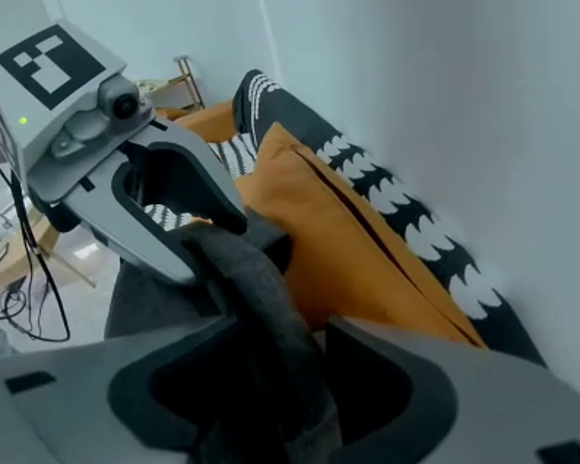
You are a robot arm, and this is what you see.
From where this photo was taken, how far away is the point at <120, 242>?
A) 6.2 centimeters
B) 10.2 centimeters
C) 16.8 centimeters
B
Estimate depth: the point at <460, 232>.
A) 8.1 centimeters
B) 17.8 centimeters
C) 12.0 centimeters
B
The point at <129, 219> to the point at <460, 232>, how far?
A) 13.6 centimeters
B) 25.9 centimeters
B
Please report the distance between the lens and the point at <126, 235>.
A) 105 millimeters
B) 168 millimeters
A
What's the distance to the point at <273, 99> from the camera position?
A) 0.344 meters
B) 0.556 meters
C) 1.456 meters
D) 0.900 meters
B
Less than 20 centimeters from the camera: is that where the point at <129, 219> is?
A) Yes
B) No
A
